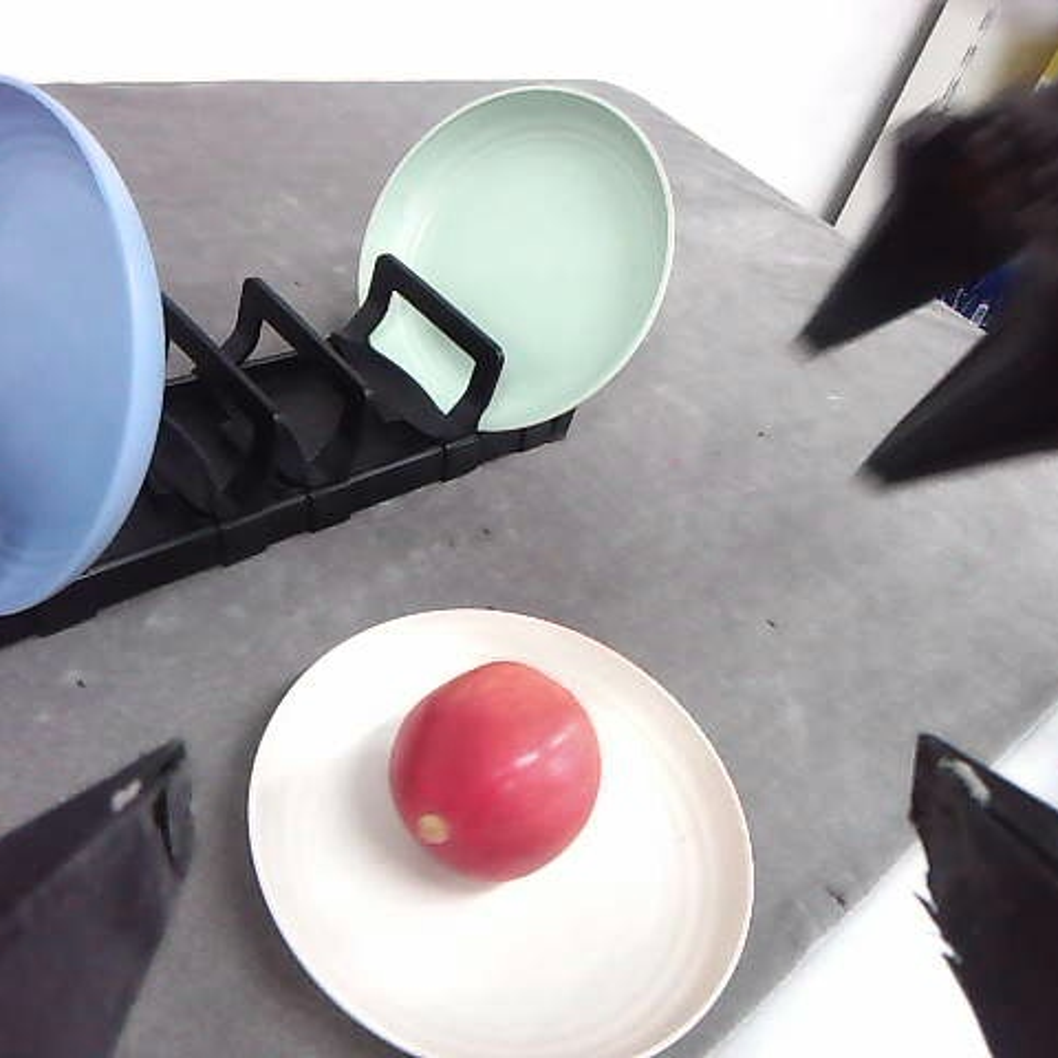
1. How far do you reckon the blue plate at (5, 320) is from the pomegranate at (494, 761)? [cm]
They're about 27.5 cm apart.
2. With the gripper opened to 10 cm, will the pomegranate fit between the fingers? (Y/N)
Y.
